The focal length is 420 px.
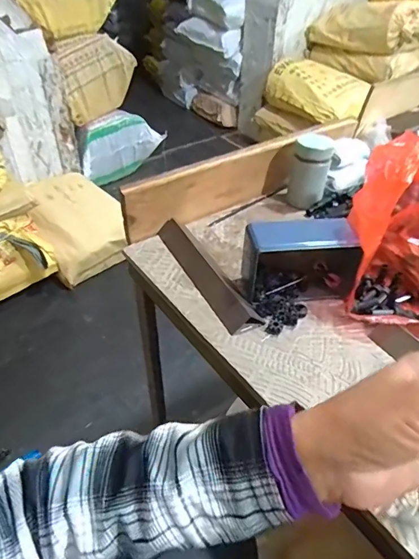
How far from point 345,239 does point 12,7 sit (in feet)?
6.558

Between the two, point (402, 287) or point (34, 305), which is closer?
point (402, 287)

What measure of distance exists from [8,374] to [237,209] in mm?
1154

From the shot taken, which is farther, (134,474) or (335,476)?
(134,474)

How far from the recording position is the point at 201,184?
69.4 cm

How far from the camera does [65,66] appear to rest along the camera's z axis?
2177mm

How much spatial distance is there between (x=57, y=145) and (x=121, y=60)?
1.899 ft

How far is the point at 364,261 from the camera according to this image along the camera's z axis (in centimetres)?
53.6

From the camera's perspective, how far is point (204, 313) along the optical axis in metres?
0.563

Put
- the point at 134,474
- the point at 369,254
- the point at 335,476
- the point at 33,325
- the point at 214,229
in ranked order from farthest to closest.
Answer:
the point at 33,325, the point at 214,229, the point at 369,254, the point at 134,474, the point at 335,476

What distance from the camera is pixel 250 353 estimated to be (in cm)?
50.9

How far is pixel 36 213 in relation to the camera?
1.939 meters

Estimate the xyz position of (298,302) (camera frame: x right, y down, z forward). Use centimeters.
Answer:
(12.3, 3.2, 57.3)

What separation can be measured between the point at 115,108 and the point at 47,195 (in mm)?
815

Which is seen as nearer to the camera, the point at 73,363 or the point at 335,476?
the point at 335,476

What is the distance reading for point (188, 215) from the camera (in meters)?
0.722

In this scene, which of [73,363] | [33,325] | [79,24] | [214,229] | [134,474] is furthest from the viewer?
[79,24]

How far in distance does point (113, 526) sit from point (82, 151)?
2.434 m

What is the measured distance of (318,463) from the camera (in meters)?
0.203

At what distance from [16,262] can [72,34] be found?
1222 mm

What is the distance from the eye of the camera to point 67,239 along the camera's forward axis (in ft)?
6.103

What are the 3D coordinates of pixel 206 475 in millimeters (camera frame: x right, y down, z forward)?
(-1, 105, 223)

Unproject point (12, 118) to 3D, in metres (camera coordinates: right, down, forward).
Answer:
(-1.000, -0.816, 2.106)
